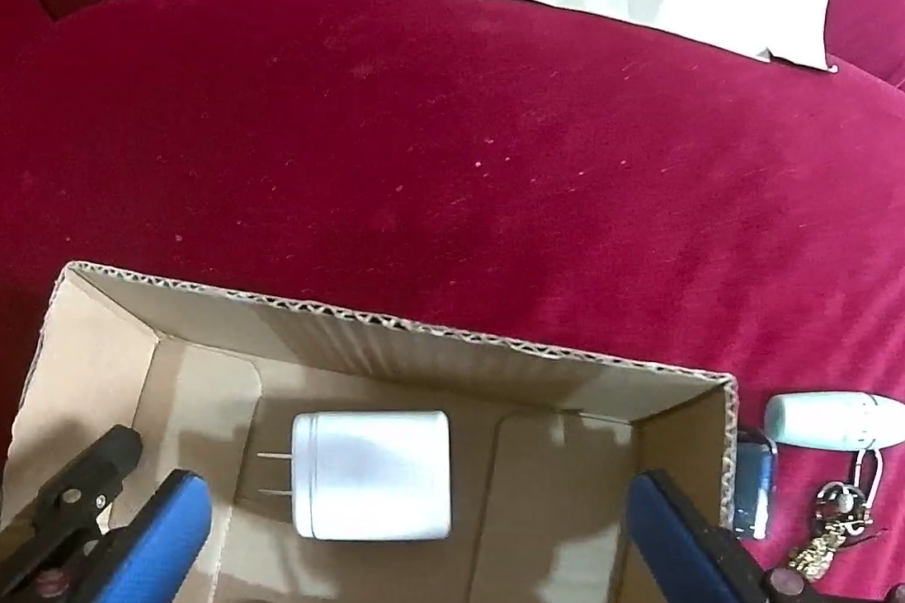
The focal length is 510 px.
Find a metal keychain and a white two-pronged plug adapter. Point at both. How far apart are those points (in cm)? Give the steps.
Metal keychain: pixel (837, 527), depth ≈ 15.1 cm
White two-pronged plug adapter: pixel (373, 485), depth ≈ 14.9 cm
Offset across the image ≈ 19.8 cm
Depth offset = 15.1 − 14.9 = 0.2 cm
Distance = √(offset across the image² + depth offset²) = √(19.8² + 0.2²) = 19.8 cm
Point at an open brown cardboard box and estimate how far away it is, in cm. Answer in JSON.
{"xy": [396, 329], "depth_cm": 12.5}
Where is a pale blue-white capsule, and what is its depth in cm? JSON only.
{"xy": [837, 419], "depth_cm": 15.2}
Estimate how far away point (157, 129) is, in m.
0.236
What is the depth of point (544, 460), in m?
0.172
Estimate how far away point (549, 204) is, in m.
0.207
